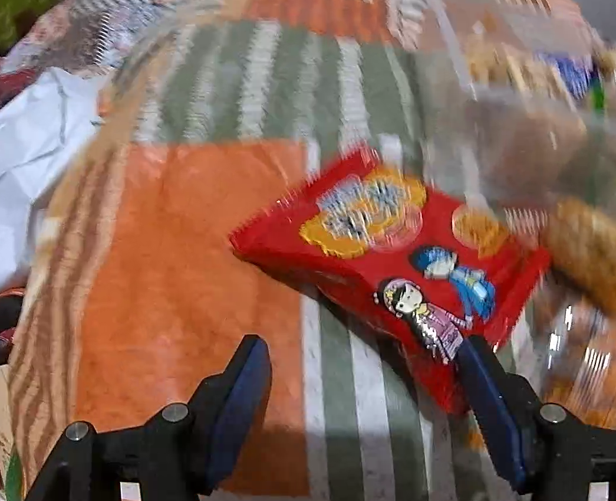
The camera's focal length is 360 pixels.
Question: From the camera, how far is the point at [132, 205] (cm)?
Answer: 19.2 cm

Question: which is nearer, the point at [105, 87] or the point at [315, 381]
Answer: the point at [315, 381]

Question: Is the separation between the point at [290, 12] and the camera under 20 cm? True or false?
Answer: false

Question: distance from camera to the point at [315, 186] (cm)?
Answer: 16.9 cm

Question: What's the distance to the point at [353, 491] from the camera position (cm)?
Answer: 11.0 cm

Question: Can you tell how far the point at [570, 444] is from the camera (cm)?
Answer: 5.3 cm

Question: For the log: distance between the point at [290, 12] and the point at [315, 186] (cm)?
Answer: 28.9 cm

